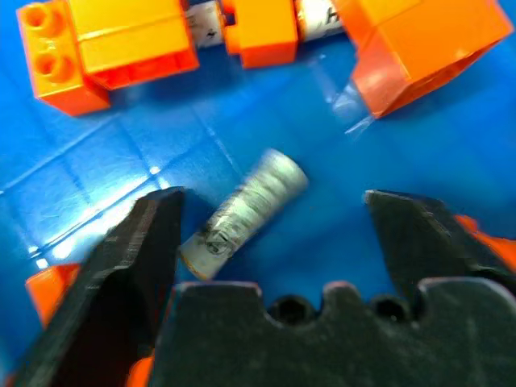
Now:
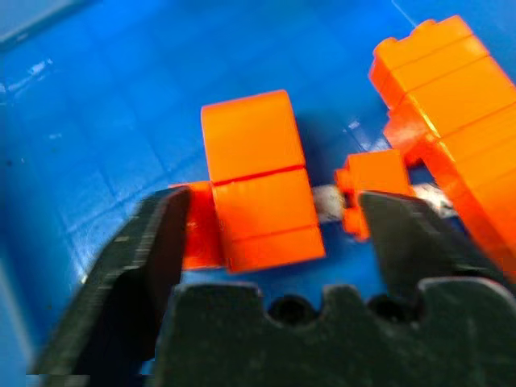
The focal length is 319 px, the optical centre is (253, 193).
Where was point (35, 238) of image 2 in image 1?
out of view
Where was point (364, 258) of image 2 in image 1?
[248, 77]
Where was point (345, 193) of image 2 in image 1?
[226, 7]
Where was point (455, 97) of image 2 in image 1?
out of view
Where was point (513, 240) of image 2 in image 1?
[371, 14]
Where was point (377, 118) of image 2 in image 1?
out of view
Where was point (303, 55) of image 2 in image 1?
out of view
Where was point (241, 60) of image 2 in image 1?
out of view
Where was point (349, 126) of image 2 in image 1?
out of view
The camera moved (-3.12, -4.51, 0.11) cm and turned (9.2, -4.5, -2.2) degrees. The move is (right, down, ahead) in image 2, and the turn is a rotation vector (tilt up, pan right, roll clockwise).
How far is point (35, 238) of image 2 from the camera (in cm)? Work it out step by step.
Same point in image 1: out of view, so can't triangulate
Estimated depth ≈ 12.6 cm
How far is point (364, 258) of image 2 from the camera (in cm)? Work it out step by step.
Same point in image 1: (248, 77)
Lens distortion: small
Corrected for the turn = (248, 77) rotated by (-9.2, 4.5, 2.2) degrees = (276, 132)
Disparity in y = 132 - 258 = -126 px
Pixels from centre = 132 - 193 = -61 px
Depth = (focal length * move down - pixels from centre * move ahead) / disparity = (319 * (-4.51) - (-61) * 0.11) / (-126) = (-1438.69 - (-6.71)) / (-126) = -1431.98 / (-126) = 11.4 cm
